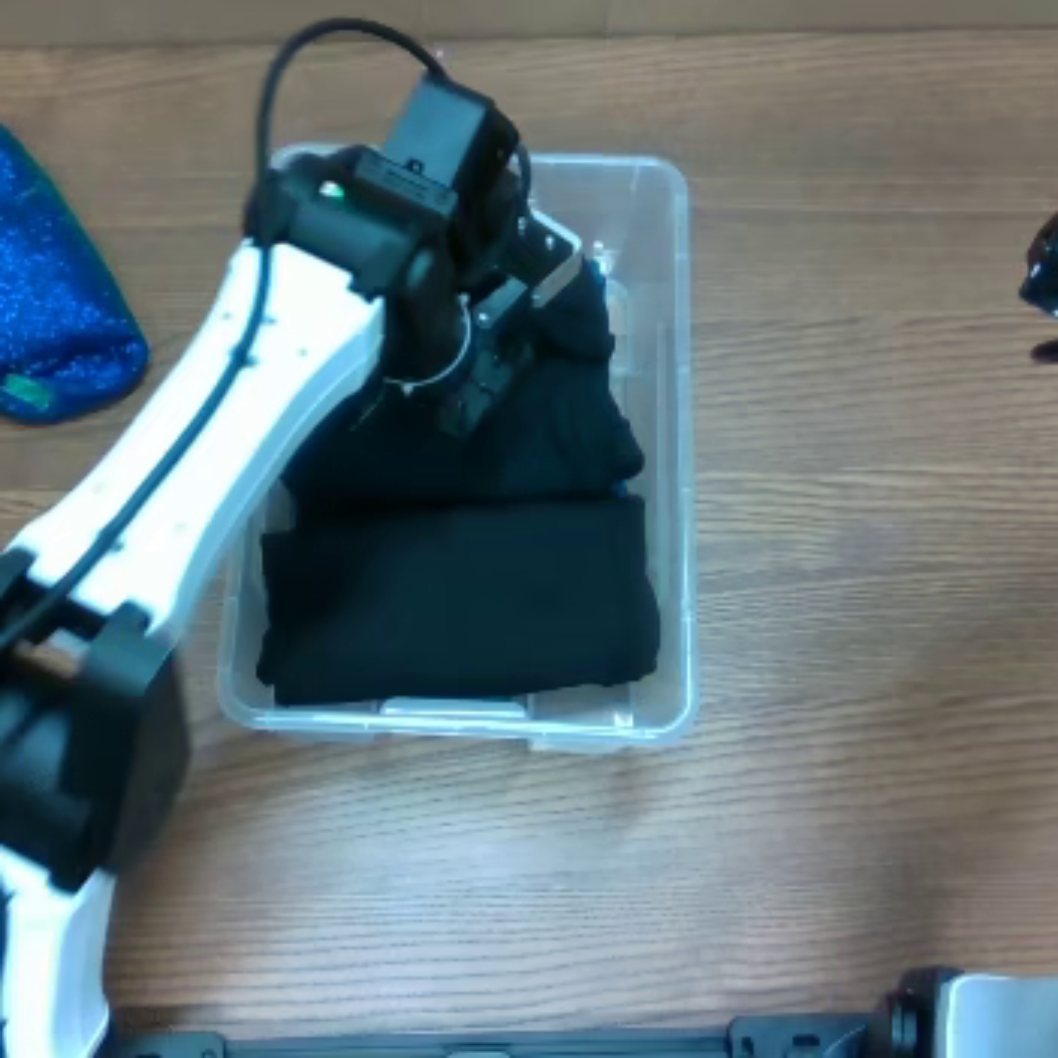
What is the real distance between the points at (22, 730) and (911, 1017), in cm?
47.8
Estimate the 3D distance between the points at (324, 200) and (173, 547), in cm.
17.3
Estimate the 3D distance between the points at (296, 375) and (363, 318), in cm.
3.9
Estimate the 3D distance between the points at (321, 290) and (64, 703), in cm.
18.8
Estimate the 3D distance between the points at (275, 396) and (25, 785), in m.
0.170
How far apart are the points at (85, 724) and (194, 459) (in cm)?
10.3
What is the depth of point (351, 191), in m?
0.576
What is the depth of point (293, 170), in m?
0.579
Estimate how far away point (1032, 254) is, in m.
0.621
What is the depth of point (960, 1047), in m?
0.656
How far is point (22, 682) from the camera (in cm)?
51.7
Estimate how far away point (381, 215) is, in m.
0.570
